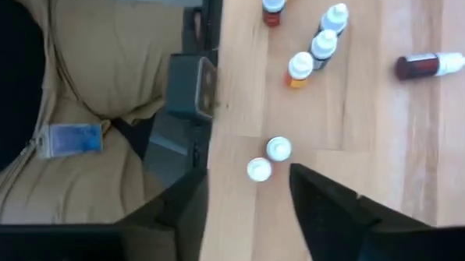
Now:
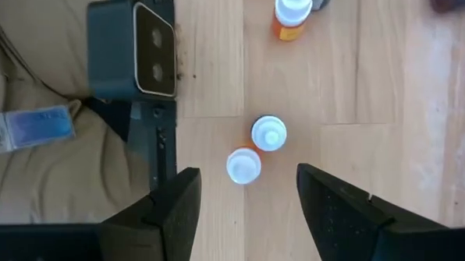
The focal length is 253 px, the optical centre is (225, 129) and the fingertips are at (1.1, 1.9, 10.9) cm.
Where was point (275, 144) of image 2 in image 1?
[282, 156]
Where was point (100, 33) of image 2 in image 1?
[177, 73]
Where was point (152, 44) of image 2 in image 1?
[206, 82]
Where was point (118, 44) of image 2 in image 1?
[188, 81]
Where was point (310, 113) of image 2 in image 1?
[309, 139]
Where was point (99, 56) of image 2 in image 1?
[174, 88]
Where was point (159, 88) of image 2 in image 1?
[206, 111]
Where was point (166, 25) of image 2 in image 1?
[214, 70]
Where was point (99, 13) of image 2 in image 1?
[178, 61]
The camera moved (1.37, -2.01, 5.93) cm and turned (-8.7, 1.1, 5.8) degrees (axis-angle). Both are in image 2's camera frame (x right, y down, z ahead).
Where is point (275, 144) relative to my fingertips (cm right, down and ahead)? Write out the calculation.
Match in image 1: (282, 156)
Lens distortion: small
Without the rotation = (282, 156) rotated by (8.7, -1.1, -5.8) degrees = (277, 112)
Parallax in y = 112 - 144 = -32 px
Pixels from centre = 112 - 129 = -17 px
Depth = (focal length * move down - pixels from centre * move ahead) / parallax = (253 * (-2.01) - (-17) * 5.93) / (-32) = (-508.53 - (-100.81)) / (-32) = -407.72 / (-32) = 12.7 cm
Right of the camera = (x - centre x) * depth / focal length = (275 - 225) * 12.7 / 253 = 2.5 cm
Down from the camera = (y - centre y) * depth / focal length = (144 - 129) * 12.7 / 253 = 0.8 cm
Offset = (right, down, depth) - fingertips = (2.5, 0.8, 12.7) - (1.1, 1.9, 10.9) = (1.4, -1.1, 1.8) cm
Between the fingers? no
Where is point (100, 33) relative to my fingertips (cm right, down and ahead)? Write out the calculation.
Match in image 1: (177, 73)
Lens distortion: small
Without the rotation = (177, 73) rotated by (8.7, -1.1, -5.8) degrees = (162, 36)
Parallax in x = 162 - 100 = 62 px
Pixels from centre = 162 - 225 = -63 px
Depth = (focal length * move right - pixels from centre * move ahead) / parallax = (253 * 1.37 - (-63) * 5.93) / 62 = (346.61 - (-373.59)) / 62 = 720.2 / 62 = 11.6 cm
Right of the camera = (x - centre x) * depth / focal length = (100 - 225) * 11.6 / 253 = -5.7 cm
Down from the camera = (y - centre y) * depth / focal length = (33 - 129) * 11.6 / 253 = -4.4 cm
Offset = (right, down, depth) - fingertips = (-5.7, -4.4, 11.6) - (1.1, 1.9, 10.9) = (-6.8, -6.3, 0.7) cm
Between the fingers? no
